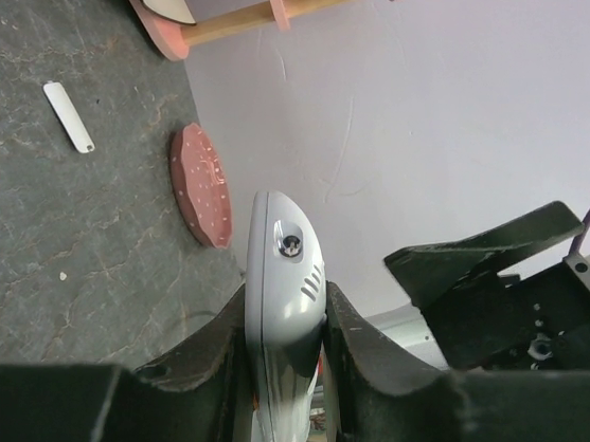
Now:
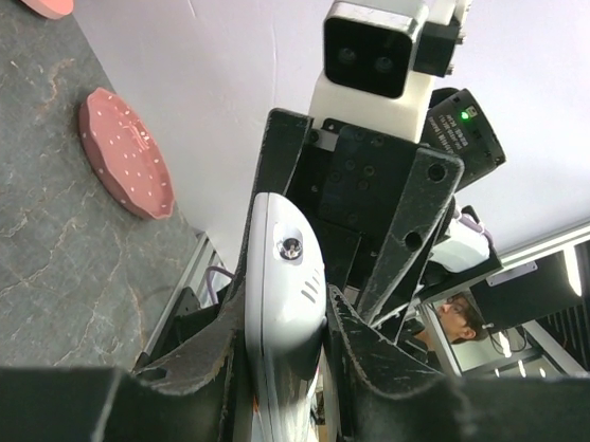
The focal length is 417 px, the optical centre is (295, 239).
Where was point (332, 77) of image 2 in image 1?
moved
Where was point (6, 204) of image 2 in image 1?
[107, 200]
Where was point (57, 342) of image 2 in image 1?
[118, 333]
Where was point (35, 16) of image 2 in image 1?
[158, 55]
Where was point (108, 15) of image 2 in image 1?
[212, 66]
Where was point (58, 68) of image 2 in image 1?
[165, 100]
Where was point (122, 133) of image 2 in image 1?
[200, 166]
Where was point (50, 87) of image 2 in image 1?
[156, 113]
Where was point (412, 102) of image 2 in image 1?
moved
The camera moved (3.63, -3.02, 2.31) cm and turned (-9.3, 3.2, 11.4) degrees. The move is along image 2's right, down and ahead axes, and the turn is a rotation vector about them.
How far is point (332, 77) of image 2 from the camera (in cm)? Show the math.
Match in image 1: it moved, so can't triangulate
Depth ≈ 20.4 cm
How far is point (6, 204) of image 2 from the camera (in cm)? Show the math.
Match in image 1: (107, 200)
Lens distortion: small
With the camera's turn undone = (107, 200) rotated by (9.3, -3.2, -11.4) degrees = (63, 171)
Parallax in x = 63 - 6 = 57 px
Pixels from centre = 63 - 295 = -232 px
Depth = (focal length × move right - pixels from centre × move ahead) / parallax = (417 × 3.63 - (-232) × 2.31) / 57 = (1513.71 - (-535.92)) / 57 = 2049.63 / 57 = 36.0 cm
